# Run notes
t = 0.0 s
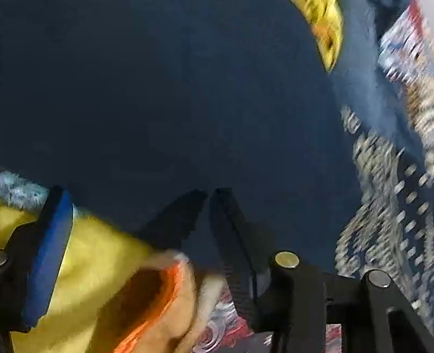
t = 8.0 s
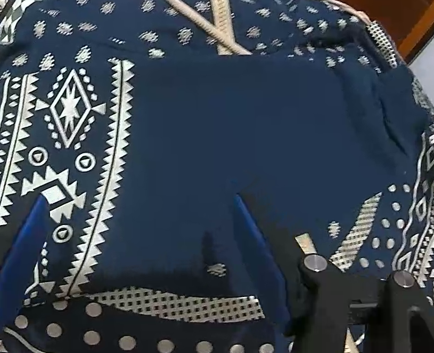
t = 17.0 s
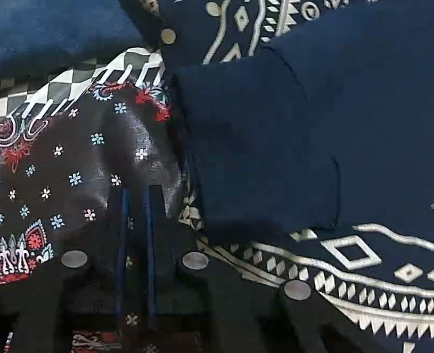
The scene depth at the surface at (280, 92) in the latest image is 132 mm.
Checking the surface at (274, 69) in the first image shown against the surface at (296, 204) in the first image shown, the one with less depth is the surface at (274, 69) in the first image shown.
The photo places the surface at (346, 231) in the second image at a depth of 219 mm.
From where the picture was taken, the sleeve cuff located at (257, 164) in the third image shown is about 124 mm away.
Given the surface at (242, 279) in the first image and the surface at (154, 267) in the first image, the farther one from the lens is the surface at (154, 267) in the first image.
